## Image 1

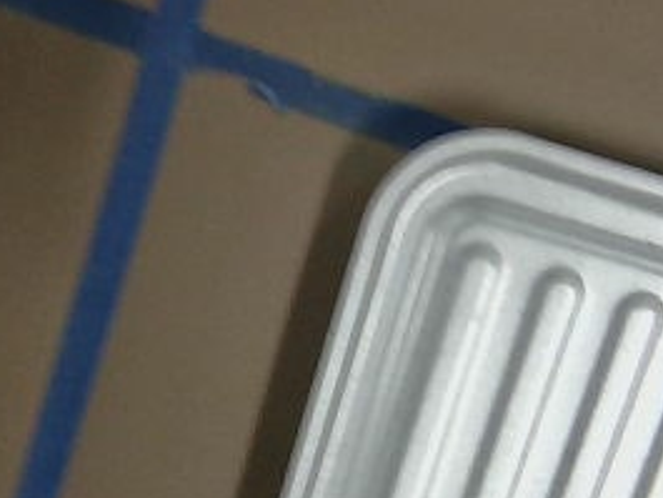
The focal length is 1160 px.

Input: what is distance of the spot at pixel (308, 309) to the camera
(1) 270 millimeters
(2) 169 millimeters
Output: 1
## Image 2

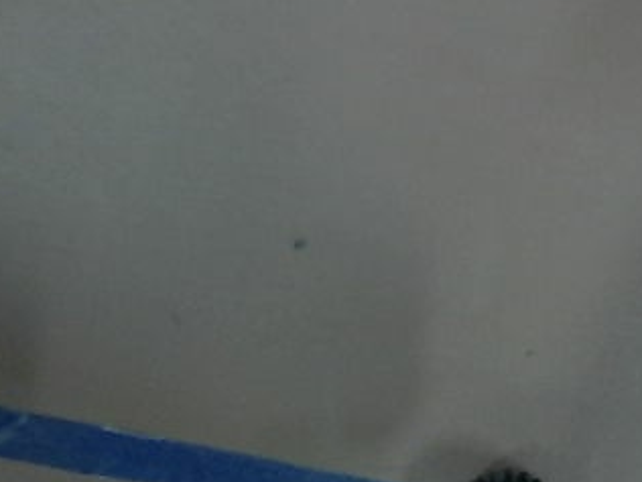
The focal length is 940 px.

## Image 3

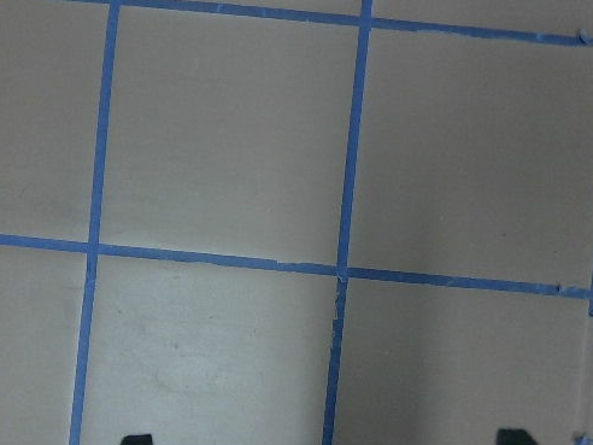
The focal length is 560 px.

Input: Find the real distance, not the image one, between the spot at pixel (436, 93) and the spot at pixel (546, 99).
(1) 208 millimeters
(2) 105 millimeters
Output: 2
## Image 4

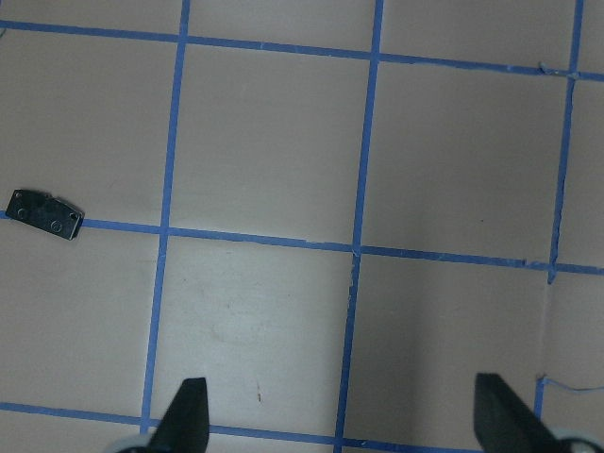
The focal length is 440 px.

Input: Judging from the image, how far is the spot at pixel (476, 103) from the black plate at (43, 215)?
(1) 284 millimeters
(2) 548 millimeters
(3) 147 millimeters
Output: 2
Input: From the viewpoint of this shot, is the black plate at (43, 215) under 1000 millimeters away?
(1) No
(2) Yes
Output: 2
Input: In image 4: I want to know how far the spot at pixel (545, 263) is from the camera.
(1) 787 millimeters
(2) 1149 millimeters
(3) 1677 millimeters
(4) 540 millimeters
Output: 4
